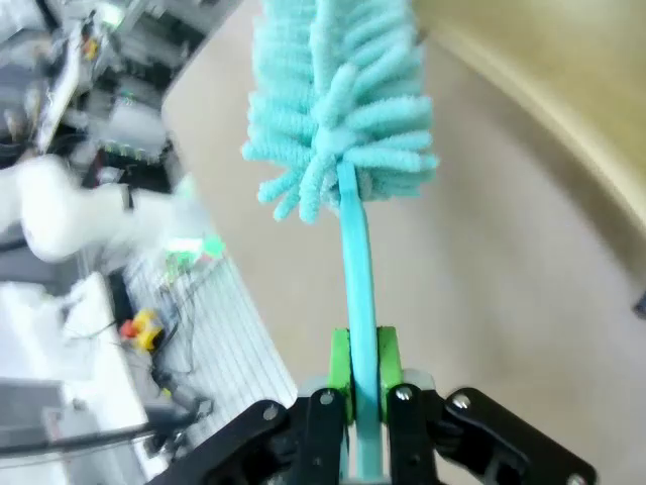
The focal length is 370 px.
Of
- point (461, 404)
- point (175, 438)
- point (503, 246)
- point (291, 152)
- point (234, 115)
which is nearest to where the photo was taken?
point (461, 404)

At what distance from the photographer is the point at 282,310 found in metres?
0.470

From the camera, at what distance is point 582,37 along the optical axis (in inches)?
6.25

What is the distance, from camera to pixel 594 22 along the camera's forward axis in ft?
0.501

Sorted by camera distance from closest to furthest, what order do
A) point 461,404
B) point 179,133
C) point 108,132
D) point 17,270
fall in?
1. point 461,404
2. point 179,133
3. point 108,132
4. point 17,270

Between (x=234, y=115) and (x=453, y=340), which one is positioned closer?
(x=453, y=340)

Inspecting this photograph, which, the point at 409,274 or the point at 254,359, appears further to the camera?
the point at 254,359

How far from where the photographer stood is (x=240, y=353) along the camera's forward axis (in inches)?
27.61

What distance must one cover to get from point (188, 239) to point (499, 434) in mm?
735

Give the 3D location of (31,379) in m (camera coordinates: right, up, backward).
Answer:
(-0.595, -0.263, -0.535)

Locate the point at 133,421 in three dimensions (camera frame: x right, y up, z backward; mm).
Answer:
(-470, -424, -743)

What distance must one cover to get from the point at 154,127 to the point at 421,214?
6.932 feet

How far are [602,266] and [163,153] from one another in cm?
237.5

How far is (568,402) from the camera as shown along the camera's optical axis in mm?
273

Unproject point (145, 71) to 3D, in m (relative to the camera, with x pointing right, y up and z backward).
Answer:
(-1.053, 1.056, -1.790)

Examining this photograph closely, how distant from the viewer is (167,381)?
80.2 centimetres

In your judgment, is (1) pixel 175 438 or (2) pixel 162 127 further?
(2) pixel 162 127

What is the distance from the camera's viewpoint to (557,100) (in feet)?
0.560

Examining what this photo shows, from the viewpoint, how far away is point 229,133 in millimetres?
559

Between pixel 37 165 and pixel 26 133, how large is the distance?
6.289 feet

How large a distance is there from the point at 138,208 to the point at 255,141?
59.1 cm

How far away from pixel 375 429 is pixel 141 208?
659 millimetres

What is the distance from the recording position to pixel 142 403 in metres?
0.759
